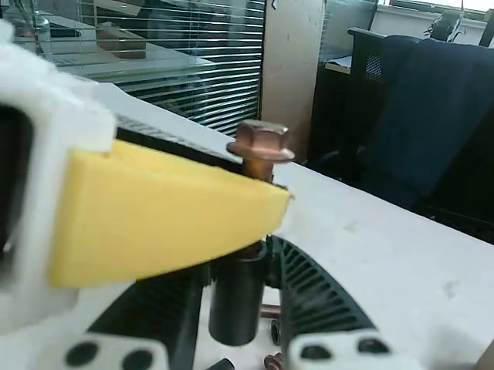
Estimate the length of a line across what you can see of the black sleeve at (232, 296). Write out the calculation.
Physical size ≈ 1.7 cm
Opposite edges: (212, 295), (261, 299)
Size in the image = √((261 − 212)² + (299 − 295)²) = 49 px
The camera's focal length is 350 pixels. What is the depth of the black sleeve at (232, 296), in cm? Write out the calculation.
Depth = focal length × physical size ÷ size in the image = 350 × 1.7 ÷ 49 = 12.1 cm
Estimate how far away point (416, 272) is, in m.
0.350
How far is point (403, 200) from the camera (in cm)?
49.8
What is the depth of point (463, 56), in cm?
43.9
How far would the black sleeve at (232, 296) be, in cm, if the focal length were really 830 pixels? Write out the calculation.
Depth = focal length × physical size ÷ size in the image = 830 × 1.7 ÷ 49 = 28.8 cm
